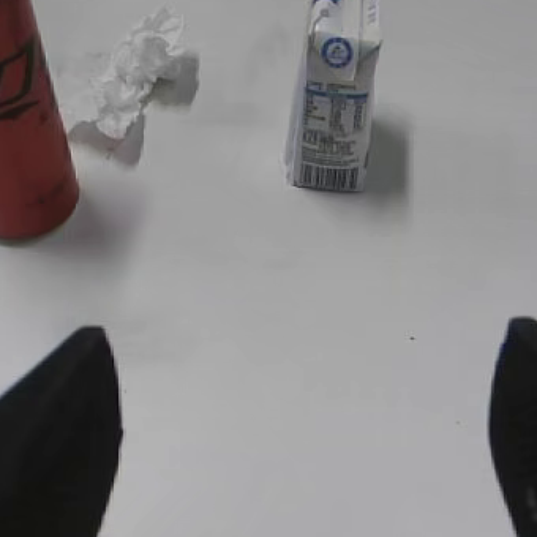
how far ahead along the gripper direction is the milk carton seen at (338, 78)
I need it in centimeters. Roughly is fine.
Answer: 25 centimeters
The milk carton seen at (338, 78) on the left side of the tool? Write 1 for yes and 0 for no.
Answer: 0
